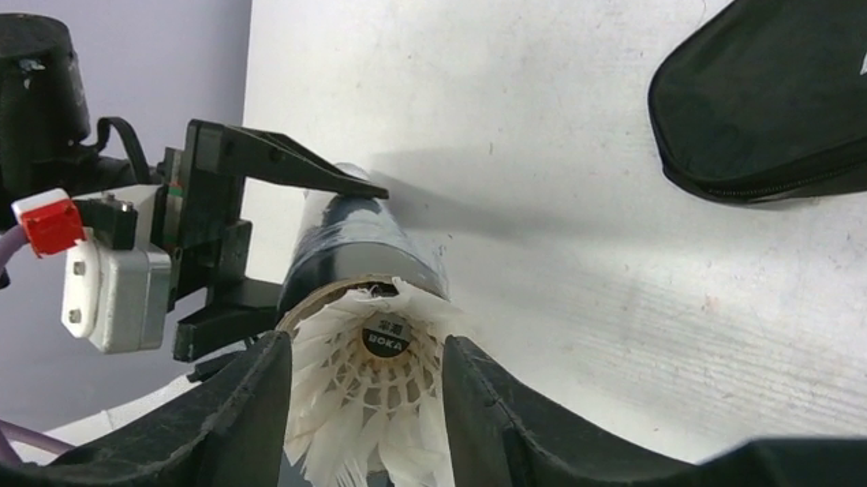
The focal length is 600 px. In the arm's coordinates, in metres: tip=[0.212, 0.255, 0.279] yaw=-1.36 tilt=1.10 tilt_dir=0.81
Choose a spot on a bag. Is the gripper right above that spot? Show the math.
Bag: pixel (804, 94)
Where the gripper would land: (738, 286)
Gap right in the image ≈ 0.032 m
Gap up in the image ≈ 0.101 m
Image right, in the arm's axes = (cos(yaw), sin(yaw)) = (cos(-1.36), sin(-1.36)) = (0.209, -0.978)
Image up, in the arm's axes = (-sin(yaw), cos(yaw)) = (0.978, 0.209)
Move = gap right × image right + gap up × image up = 0.032 × (0.209, -0.978) + 0.101 × (0.978, 0.209) = (0.105, -0.010) m
Target = tip + move = (0.212, 0.255) + (0.105, -0.010) = (0.317, 0.245) m
Length of the move = √(0.105² + (-0.010)²) = 0.105 m
Lined up (within 0.02 m)? 0.105 ≥ 0.02, so no
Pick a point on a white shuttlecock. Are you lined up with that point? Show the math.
White shuttlecock: pixel (366, 408)
Where the gripper would land: (738, 286)
Gap right in the image ≈ -0.029 m
Gap up in the image ≈ -0.027 m
Image right, in the arm's axes = (cos(yaw), sin(yaw)) = (cos(-1.36), sin(-1.36)) = (0.209, -0.978)
Image up, in the arm's axes = (-sin(yaw), cos(yaw)) = (0.978, 0.209)
Move = gap right × image right + gap up × image up = -0.029 × (0.209, -0.978) + (-0.027) × (0.978, 0.209) = (-0.032, 0.023) m
Target = tip + move = (0.212, 0.255) + (-0.032, 0.023) = (0.180, 0.278) m
Length of the move = √((-0.032)² + 0.023²) = 0.039 m
Lined up (within 0.02 m)? 0.039 ≥ 0.02, so no
